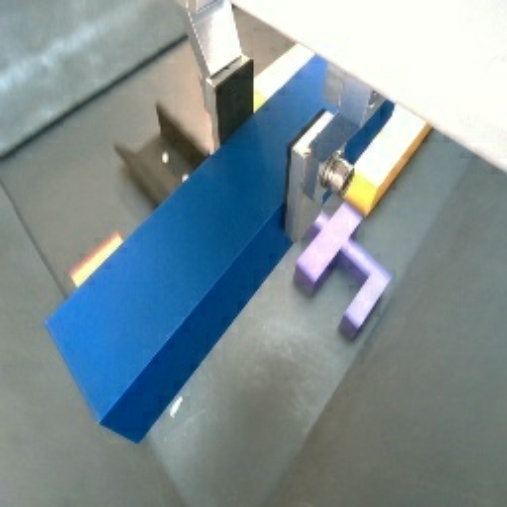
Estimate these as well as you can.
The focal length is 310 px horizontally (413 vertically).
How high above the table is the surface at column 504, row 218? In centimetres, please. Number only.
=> 7.1
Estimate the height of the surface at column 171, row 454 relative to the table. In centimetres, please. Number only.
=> 0.0
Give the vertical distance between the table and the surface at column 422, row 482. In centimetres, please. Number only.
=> 9.6
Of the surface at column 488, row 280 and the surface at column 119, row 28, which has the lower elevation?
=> surface at column 119, row 28
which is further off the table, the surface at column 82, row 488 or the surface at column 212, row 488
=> surface at column 82, row 488
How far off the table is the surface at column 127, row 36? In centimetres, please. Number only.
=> 3.4
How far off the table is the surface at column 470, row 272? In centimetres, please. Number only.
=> 6.7
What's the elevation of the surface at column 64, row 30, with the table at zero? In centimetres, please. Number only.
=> 6.7
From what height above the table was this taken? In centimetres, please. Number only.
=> 35.6
